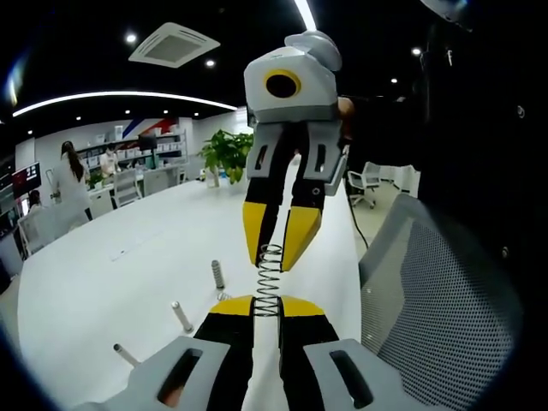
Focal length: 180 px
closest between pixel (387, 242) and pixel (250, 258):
pixel (250, 258)
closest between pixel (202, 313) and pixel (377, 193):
pixel (202, 313)
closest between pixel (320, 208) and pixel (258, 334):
pixel (320, 208)
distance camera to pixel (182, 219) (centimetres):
61
